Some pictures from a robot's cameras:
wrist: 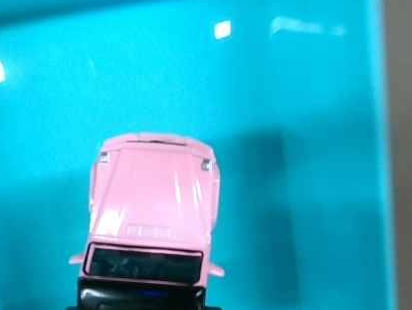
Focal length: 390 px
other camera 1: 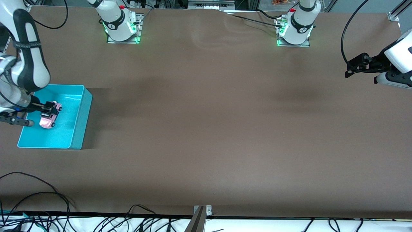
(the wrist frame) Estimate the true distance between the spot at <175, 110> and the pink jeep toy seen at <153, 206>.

Somewhere around 12.8 centimeters.

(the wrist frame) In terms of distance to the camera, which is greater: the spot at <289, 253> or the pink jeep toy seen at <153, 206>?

The spot at <289, 253>.

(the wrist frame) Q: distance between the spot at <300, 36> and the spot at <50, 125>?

They're about 16.1 centimeters apart.

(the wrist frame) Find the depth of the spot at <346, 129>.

About 20.6 centimeters.

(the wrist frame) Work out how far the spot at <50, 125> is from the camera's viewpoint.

Approximately 24.2 centimeters.

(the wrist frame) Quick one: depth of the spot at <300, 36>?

It's roughly 22.8 centimeters from the lens.

